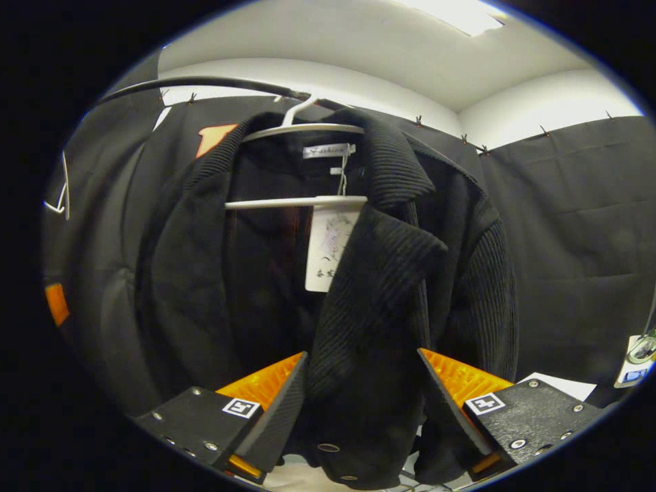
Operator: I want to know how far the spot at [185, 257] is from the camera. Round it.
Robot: About 14 cm.
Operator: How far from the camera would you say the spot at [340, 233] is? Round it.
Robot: About 18 cm.
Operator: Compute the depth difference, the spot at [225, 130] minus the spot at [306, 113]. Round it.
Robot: About -15 cm.
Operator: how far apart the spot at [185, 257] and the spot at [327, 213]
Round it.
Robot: About 12 cm.
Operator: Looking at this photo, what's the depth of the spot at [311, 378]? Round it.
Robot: About 11 cm.
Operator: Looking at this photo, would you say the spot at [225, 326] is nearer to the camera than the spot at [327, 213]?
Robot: Yes.
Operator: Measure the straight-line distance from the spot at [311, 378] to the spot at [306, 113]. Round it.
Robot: About 124 cm.
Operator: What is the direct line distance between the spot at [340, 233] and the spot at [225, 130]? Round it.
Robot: About 102 cm.
